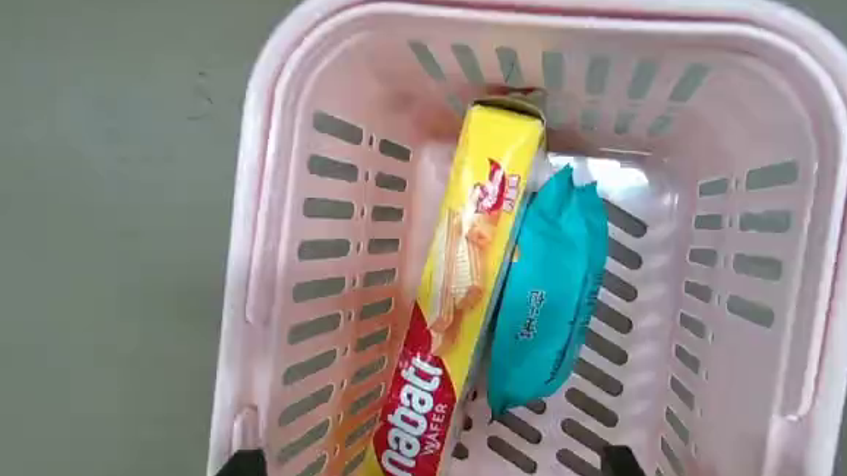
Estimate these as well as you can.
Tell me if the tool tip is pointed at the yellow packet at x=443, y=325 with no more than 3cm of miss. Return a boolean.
true
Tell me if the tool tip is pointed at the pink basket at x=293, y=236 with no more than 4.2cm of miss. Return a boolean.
false
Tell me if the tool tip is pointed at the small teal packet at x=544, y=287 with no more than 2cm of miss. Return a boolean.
false
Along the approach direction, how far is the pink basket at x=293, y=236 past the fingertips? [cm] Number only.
6.0
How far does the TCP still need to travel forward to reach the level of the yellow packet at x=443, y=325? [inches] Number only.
3.3
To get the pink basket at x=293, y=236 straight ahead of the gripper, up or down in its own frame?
up
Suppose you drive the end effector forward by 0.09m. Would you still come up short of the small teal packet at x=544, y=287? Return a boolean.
true
